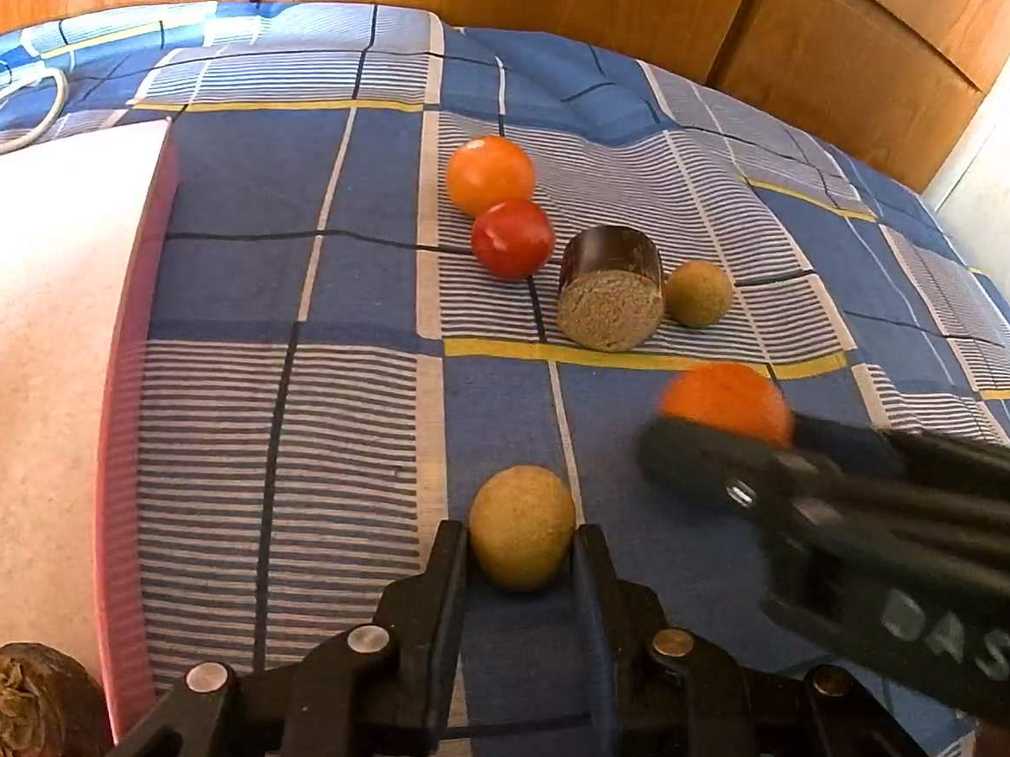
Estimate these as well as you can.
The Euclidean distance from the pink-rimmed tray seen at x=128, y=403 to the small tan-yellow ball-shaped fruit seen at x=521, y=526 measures 10 centimeters.
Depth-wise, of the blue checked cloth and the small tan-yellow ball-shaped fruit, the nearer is the small tan-yellow ball-shaped fruit.
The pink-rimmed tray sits 11 centimeters from the camera.
